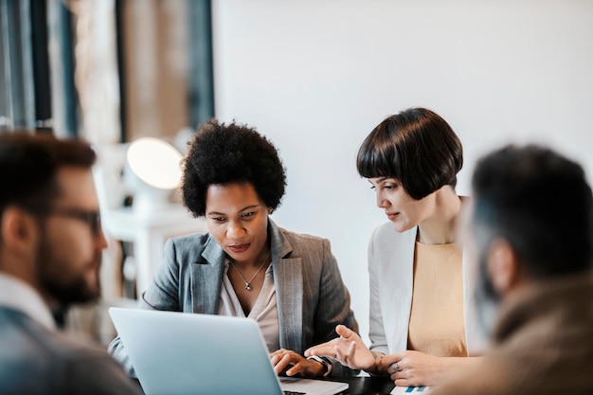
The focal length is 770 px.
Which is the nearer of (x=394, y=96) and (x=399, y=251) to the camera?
(x=399, y=251)

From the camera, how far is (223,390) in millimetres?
1643

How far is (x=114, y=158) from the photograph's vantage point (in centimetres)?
414

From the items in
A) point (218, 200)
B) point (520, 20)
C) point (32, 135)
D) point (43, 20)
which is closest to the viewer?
point (32, 135)

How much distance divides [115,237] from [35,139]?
9.25ft

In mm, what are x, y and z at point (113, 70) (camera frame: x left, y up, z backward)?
(1042, 721, -4387)

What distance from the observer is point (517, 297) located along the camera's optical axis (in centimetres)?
98

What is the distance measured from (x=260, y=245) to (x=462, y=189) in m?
0.91

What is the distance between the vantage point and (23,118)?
3908 mm

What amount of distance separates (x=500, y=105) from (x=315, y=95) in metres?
0.78

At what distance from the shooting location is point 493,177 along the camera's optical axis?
1036 mm

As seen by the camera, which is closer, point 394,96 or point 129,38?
point 394,96

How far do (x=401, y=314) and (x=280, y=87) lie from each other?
1.41 meters

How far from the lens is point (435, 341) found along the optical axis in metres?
2.10

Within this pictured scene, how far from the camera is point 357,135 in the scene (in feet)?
10.2

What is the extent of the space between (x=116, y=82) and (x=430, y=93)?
84.6 inches

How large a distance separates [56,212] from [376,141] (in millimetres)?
1078

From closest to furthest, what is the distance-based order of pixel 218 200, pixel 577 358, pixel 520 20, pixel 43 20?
pixel 577 358 → pixel 218 200 → pixel 520 20 → pixel 43 20

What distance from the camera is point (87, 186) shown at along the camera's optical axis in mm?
1265

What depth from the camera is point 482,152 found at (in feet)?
3.63

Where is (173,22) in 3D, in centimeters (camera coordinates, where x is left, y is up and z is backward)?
(72, 103, -452)

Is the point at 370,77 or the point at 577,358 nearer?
the point at 577,358

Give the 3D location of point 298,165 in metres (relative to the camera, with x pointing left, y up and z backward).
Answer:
(-0.01, 0.14, -3.26)
